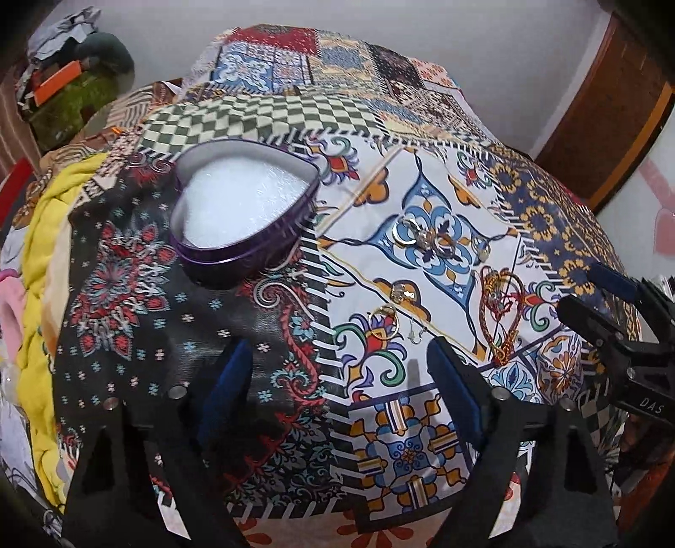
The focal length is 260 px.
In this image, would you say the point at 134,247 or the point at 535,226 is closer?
the point at 134,247

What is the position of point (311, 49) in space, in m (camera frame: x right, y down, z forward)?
(-0.068, -0.566, 0.479)

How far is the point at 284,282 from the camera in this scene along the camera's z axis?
150 mm

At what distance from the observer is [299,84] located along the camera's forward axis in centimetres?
42.7

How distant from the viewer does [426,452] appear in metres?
0.105

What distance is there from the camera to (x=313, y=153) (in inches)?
7.59

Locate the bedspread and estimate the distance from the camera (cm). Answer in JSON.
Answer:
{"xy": [422, 190], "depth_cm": 20.0}

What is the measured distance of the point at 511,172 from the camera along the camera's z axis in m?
0.236

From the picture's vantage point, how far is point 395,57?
543 mm

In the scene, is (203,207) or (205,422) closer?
(205,422)

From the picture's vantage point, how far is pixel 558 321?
14.1 centimetres

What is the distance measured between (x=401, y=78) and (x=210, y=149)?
23.88 inches

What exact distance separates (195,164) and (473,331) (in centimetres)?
22.7

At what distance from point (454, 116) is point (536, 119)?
5.863 feet

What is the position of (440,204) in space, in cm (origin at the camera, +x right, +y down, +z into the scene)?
(8.6, -5.7, 20.3)

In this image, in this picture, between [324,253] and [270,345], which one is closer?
[270,345]

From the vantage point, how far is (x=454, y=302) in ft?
0.539

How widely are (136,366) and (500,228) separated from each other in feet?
0.985
